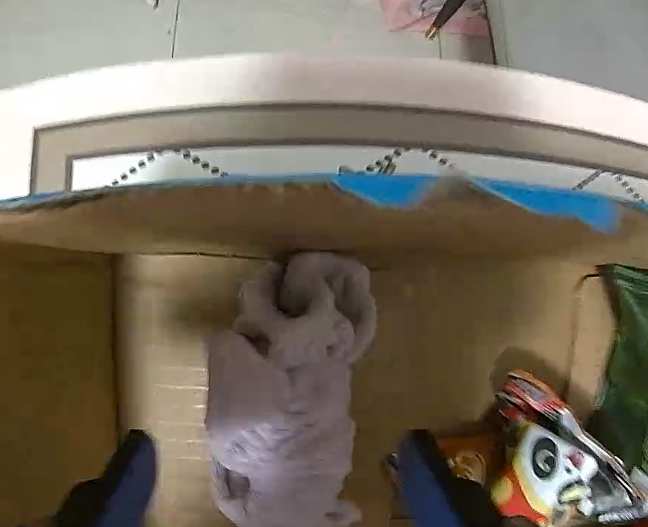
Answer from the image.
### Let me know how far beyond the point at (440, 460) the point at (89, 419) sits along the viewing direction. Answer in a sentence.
From the camera, the point at (89, 419) is more distant than the point at (440, 460) by 4.7 centimeters.

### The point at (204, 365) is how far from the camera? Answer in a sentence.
The point at (204, 365) is at a depth of 17.4 centimeters.

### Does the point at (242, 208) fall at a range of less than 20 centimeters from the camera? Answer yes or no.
Yes.

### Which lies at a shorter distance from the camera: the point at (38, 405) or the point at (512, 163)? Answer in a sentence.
The nearer to the camera, of the point at (38, 405) and the point at (512, 163), is the point at (38, 405).

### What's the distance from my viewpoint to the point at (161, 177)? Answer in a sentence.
Relative to the camera, the point at (161, 177) sits at a depth of 18.3 centimeters.

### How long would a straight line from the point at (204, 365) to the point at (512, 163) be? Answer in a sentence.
A straight line from the point at (204, 365) to the point at (512, 163) would be 16.1 centimeters long.

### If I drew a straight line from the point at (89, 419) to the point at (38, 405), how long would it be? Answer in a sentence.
The point at (38, 405) lies at a distance from the point at (89, 419) of about 3.6 centimeters.

